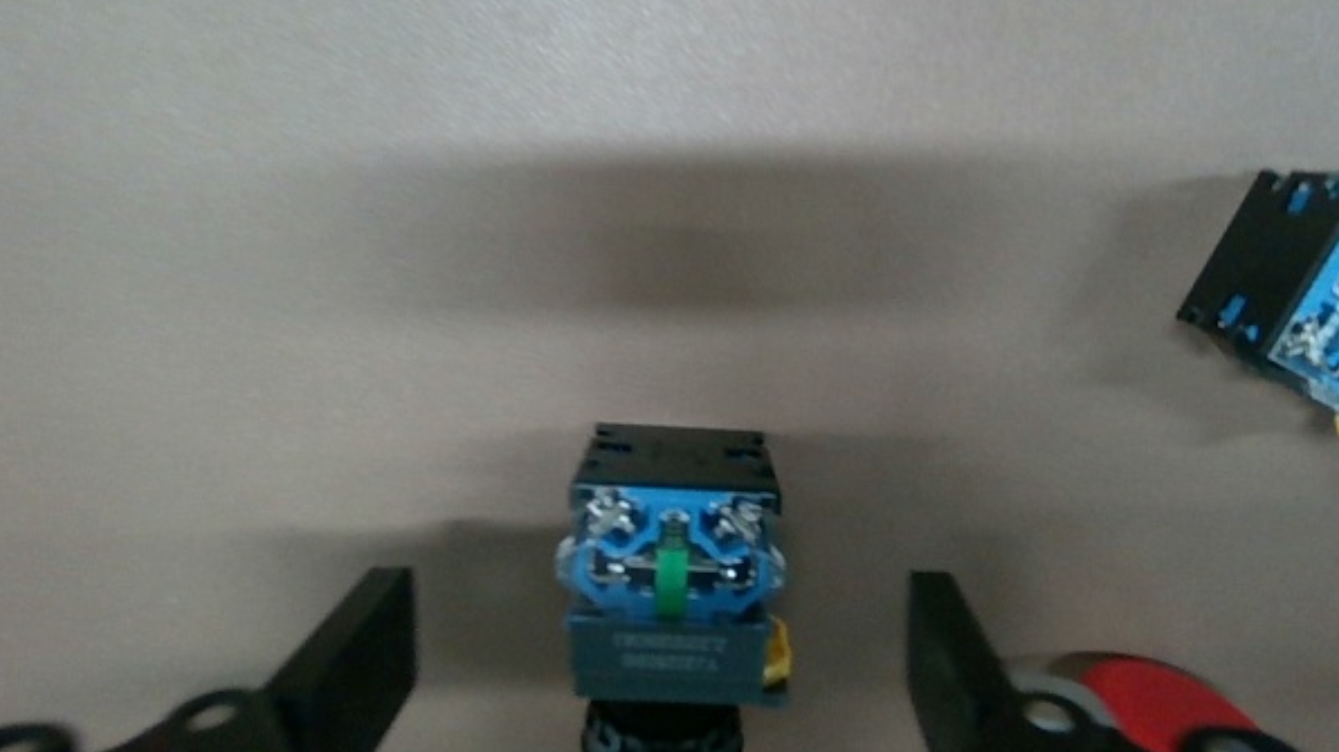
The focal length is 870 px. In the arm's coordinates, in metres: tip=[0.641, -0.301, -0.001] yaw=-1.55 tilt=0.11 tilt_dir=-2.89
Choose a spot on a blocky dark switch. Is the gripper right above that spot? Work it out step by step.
Blocky dark switch: at (668, 580)
Going straight down, the gripper lands at: (662, 592)
Offset right in the image ≈ 0.001 m
Offset up in the image ≈ 0.014 m
Image right, in the arm's axes = (cos(yaw), sin(yaw)) = (cos(-1.55), sin(-1.55)) = (0.021, -1.000)
Image up, in the arm's axes = (-sin(yaw), cos(yaw)) = (1.000, 0.021)
Move = offset right × image right + offset up × image up = 0.001 × (0.021, -1.000) + 0.014 × (1.000, 0.021) = (0.014, -0.001) m
Goal = tip + move = (0.641, -0.301) + (0.014, -0.001) = (0.655, -0.302) m
Length of the move = √(0.014² + (-0.001)²) = 0.014 m
Lined up (within 0.02 m)? 0.014 < 0.02, so yes
